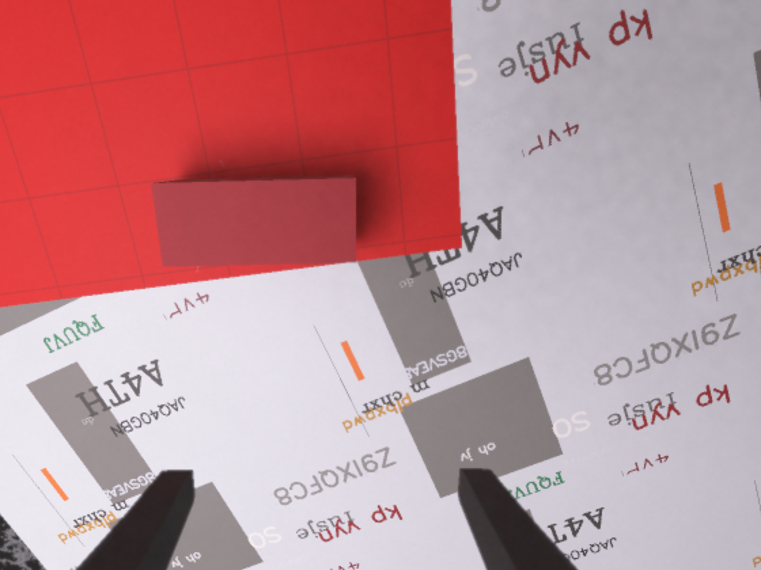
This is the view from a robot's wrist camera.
(1) Which is the shorter reach from the fingertips, the block or point x=479, y=215? Reply in plain English.
Solution: The fingertips lie closer to one of the block and point x=479, y=215: the block.
(2) How far do the fingertips need to slide left or right to match up with point x=440, y=67 (meters)? A rough figure will do. Reply in plain English.
Solution: Centering the tool tip on point x=440, y=67 calls for a sideways translation of 0.05 m to the right.
(3) In the direction the fingers point, how far is point x=440, y=67 ahead of the jaws (meters)? A rough figure will do. Reply in plain English.
Solution: Ignoring sideways offset, point x=440, y=67 is ahead of the fingertips along the tool axis by 0.13 m.
